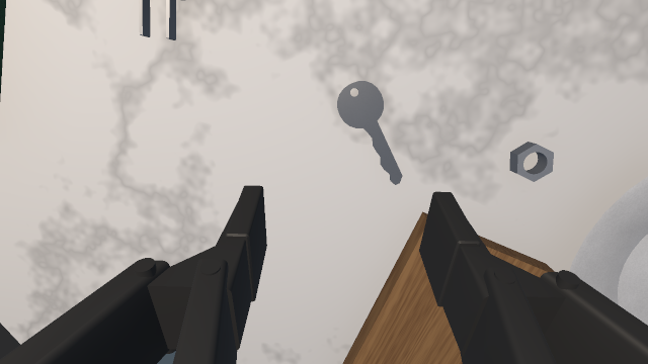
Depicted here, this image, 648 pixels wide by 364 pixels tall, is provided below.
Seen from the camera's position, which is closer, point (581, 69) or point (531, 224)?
point (581, 69)

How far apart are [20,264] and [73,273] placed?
0.111ft

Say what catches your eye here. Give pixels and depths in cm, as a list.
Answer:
- key (367, 118): 16.8 cm
- nut (540, 166): 16.7 cm

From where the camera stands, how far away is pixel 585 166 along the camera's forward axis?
0.169m

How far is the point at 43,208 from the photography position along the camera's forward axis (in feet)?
0.653

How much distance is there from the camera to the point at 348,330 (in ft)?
0.667

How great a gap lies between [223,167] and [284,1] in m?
0.088

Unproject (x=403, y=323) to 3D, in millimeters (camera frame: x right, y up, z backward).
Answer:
(45, -81, -196)

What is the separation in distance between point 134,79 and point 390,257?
0.165 meters

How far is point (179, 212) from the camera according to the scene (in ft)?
0.632

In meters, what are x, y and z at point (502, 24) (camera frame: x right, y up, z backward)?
(0.081, 0.072, -0.156)

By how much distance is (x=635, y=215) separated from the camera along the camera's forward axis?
0.527 ft

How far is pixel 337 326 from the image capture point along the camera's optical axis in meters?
0.203

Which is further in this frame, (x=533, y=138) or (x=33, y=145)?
(x=33, y=145)

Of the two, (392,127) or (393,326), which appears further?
(393,326)

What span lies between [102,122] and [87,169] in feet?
0.095

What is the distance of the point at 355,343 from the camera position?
0.657 ft

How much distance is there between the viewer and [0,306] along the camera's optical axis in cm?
22.0
